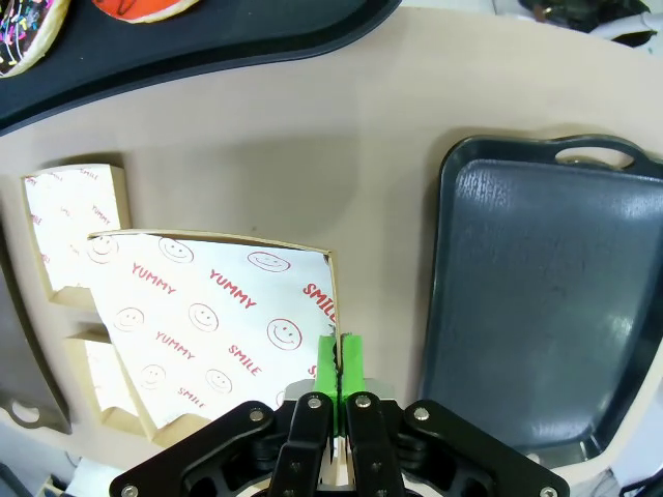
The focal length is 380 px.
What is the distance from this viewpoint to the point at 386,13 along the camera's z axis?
22.8 centimetres

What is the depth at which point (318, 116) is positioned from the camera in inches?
10.64

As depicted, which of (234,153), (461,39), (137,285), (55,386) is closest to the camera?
(137,285)

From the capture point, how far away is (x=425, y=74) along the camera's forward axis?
25.3cm

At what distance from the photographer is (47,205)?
1.021 feet

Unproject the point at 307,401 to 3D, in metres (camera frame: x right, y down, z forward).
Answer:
(-0.009, 0.042, 0.105)

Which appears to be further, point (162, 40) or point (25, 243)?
point (25, 243)

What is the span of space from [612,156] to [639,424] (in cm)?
42.0

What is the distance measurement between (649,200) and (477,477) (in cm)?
34.8

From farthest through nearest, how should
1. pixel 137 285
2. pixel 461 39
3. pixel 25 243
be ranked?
pixel 25 243 > pixel 461 39 > pixel 137 285

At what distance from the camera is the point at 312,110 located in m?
0.269

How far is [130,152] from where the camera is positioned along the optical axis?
0.288 meters

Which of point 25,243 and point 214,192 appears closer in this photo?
point 214,192

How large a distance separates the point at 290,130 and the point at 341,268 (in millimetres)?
120

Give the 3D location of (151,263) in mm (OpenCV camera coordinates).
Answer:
(-74, 2, 139)

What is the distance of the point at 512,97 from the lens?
25.4cm

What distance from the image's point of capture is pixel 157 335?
152 mm

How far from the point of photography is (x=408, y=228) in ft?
0.980

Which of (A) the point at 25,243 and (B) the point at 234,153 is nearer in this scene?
(B) the point at 234,153

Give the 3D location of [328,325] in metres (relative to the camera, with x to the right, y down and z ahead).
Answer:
(-0.003, 0.028, 0.150)

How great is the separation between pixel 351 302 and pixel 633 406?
1.426 feet

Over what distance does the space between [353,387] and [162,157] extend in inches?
10.44

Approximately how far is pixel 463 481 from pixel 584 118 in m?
0.302
